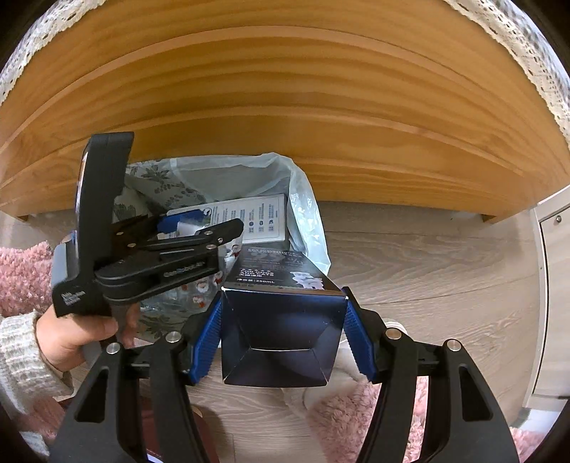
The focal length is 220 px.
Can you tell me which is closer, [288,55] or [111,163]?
[111,163]

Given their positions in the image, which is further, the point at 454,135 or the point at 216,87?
the point at 454,135

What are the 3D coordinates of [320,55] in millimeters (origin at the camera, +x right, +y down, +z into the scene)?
(25, -127, 114)

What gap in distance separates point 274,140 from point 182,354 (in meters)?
0.208

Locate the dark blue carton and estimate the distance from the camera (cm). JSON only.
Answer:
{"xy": [281, 338], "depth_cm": 9.6}

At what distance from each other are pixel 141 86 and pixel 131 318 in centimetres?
19.5

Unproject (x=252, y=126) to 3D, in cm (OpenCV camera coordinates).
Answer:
(-3.1, -10.7, 19.3)

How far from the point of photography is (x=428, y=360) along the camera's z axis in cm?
6.0

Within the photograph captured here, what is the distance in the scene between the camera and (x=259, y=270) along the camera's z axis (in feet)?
0.443

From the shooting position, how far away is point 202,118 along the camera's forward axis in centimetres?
17.4

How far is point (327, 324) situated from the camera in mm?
99

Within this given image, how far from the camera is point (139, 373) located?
0.057m

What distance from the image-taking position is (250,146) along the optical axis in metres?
0.222

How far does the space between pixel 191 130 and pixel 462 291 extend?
24.63 inches

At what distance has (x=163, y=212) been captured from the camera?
0.337 m

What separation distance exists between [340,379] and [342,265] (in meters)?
0.217

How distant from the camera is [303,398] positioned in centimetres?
24.6

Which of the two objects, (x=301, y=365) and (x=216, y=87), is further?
(x=216, y=87)
